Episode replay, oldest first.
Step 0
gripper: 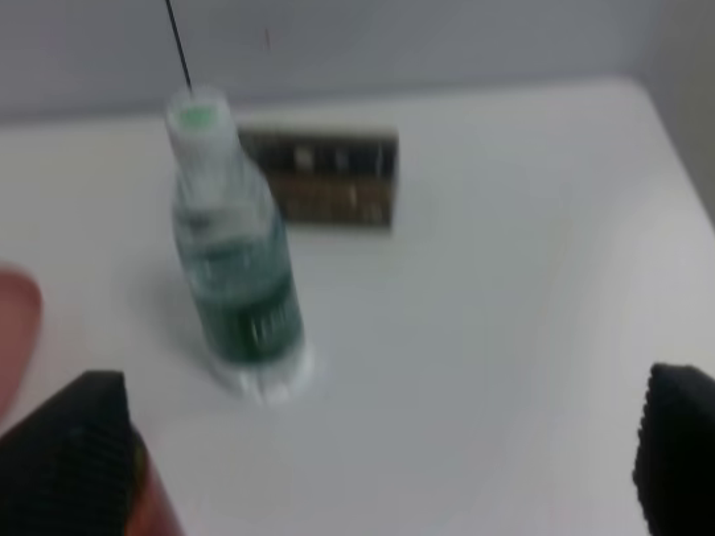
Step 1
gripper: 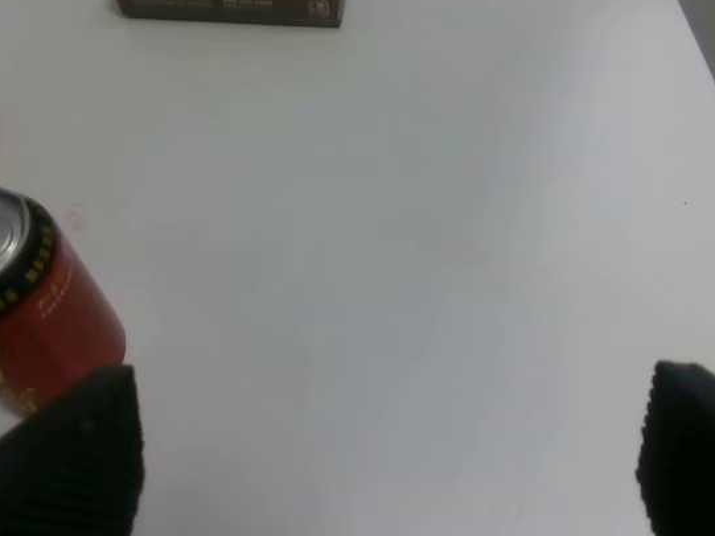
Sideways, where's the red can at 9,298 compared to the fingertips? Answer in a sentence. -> Compared with the fingertips, the red can at 9,298 sits off to the side by 6 inches to the left.
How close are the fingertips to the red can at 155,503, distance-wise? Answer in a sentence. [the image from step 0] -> The gap between the jaw tips and the red can at 155,503 is about 11 inches.
